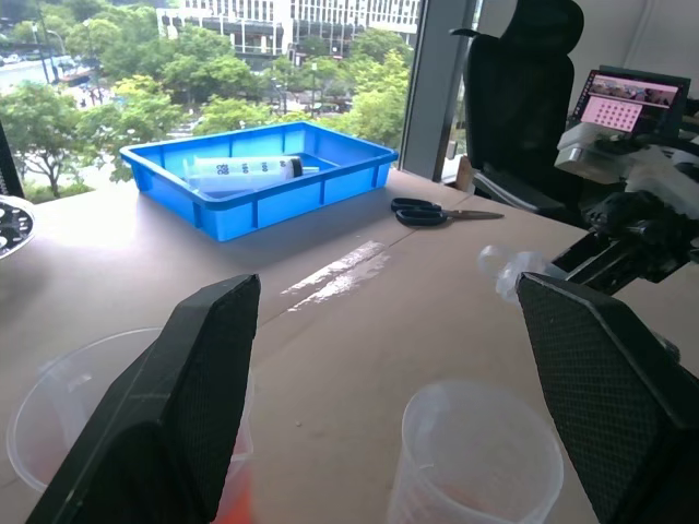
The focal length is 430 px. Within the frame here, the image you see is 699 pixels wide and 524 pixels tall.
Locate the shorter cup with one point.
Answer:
(476, 459)

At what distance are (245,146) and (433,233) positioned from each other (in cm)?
32.0

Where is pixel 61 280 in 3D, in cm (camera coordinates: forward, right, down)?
(39.4, -26.2, 1.6)

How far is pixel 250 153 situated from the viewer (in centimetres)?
67.4

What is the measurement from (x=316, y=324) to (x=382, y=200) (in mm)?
301

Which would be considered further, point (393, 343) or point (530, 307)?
point (393, 343)

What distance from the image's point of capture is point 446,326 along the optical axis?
38.4 cm

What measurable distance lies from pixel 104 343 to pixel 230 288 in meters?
0.14

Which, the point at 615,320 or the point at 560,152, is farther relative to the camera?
the point at 560,152

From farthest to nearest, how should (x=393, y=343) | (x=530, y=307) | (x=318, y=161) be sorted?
(x=318, y=161) → (x=393, y=343) → (x=530, y=307)

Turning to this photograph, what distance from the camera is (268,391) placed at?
304 millimetres

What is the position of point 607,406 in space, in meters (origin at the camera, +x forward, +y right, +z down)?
(0.067, 0.040, 0.023)

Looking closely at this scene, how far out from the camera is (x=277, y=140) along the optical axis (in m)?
0.71

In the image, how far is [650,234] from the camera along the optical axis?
24.8 centimetres

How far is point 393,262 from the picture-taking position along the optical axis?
47.5 cm

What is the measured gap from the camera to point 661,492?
0.195 feet

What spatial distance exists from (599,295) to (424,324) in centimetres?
31.1

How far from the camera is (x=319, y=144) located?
0.73 metres
